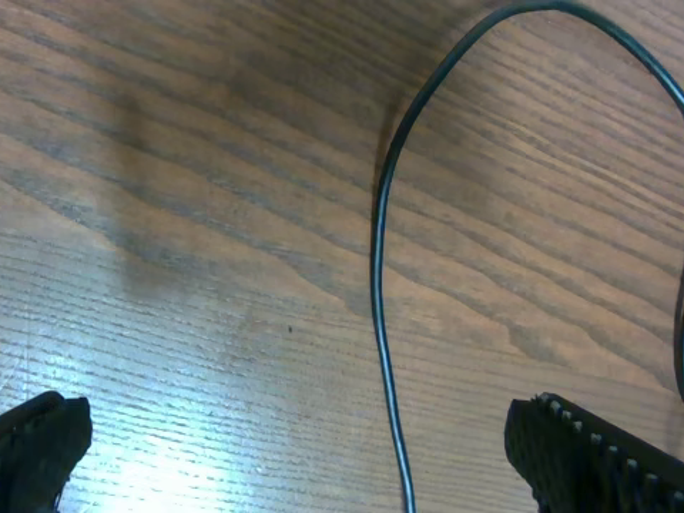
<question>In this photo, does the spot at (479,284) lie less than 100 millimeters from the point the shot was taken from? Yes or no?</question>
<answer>no</answer>
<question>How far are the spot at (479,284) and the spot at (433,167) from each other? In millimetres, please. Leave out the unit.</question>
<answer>56</answer>
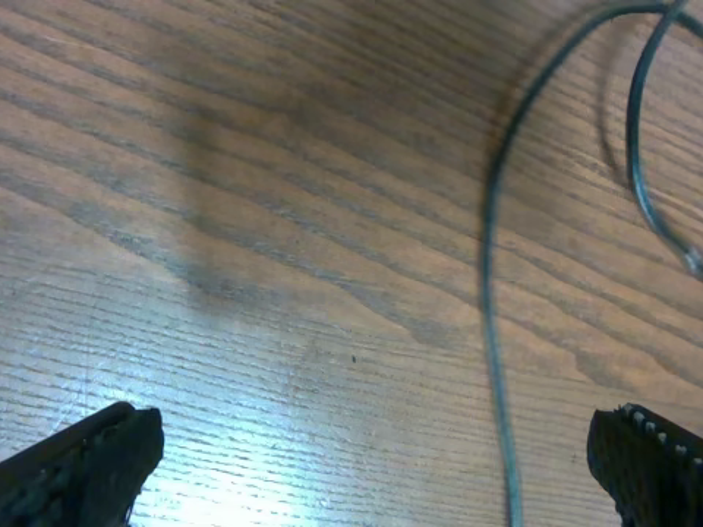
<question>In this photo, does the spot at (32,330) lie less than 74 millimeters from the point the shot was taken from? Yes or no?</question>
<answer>no</answer>
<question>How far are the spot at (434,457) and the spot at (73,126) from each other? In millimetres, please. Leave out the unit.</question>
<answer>185</answer>
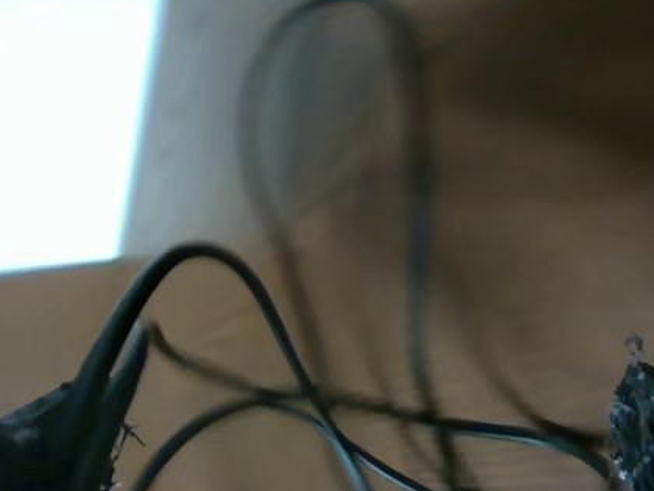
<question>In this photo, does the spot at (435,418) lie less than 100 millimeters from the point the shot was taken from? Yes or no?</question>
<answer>no</answer>
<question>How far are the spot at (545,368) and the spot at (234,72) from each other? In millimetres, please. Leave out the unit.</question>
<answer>291</answer>
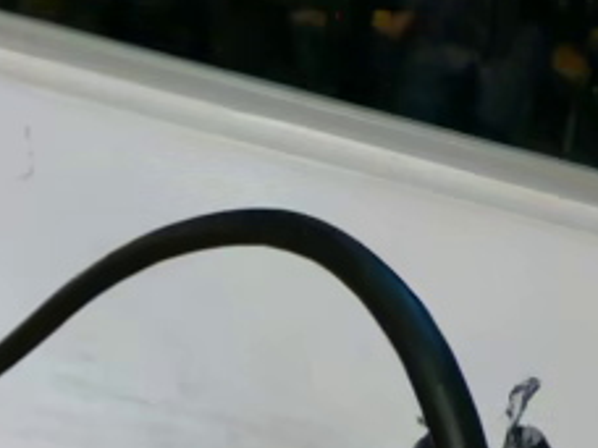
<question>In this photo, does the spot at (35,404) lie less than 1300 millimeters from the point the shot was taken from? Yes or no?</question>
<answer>yes</answer>
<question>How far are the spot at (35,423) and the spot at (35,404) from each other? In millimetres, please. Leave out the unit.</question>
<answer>16</answer>
